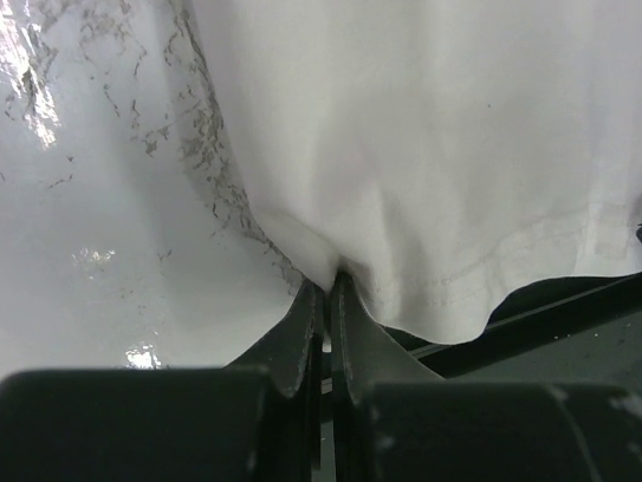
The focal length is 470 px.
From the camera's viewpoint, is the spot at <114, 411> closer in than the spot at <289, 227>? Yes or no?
yes
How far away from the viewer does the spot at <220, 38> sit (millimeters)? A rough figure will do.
107 mm
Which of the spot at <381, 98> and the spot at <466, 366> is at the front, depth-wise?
the spot at <381, 98>
